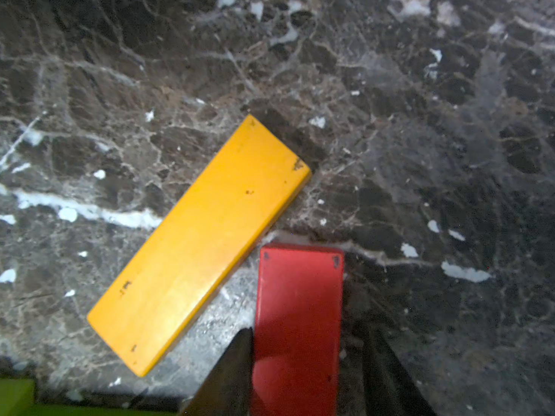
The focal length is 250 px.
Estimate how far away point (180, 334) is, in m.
0.09
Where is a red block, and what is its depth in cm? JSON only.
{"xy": [297, 330], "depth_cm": 8.5}
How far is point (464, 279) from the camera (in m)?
0.10
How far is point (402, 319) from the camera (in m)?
0.10
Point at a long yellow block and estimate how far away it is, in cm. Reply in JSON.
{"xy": [254, 177], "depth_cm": 8.8}
